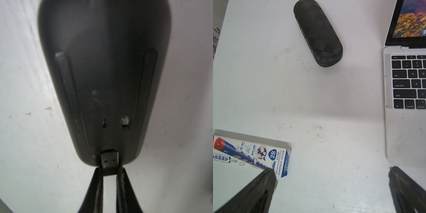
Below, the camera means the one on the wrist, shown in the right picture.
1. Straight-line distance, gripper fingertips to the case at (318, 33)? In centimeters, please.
around 23.7 cm
